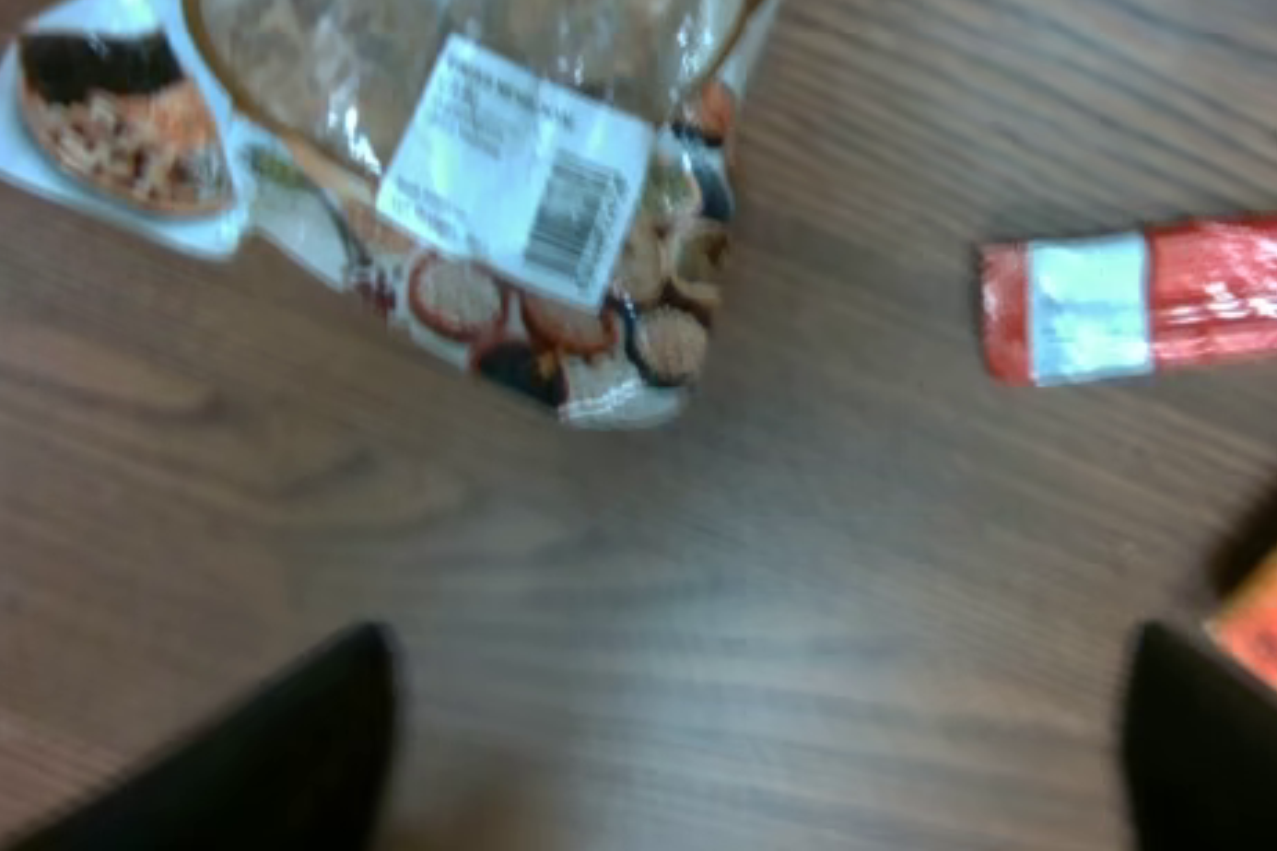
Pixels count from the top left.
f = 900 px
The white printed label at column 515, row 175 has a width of 0.05 m.
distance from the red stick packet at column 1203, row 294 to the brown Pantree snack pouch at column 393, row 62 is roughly 0.17 m
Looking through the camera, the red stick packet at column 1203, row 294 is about 0.19 m away.
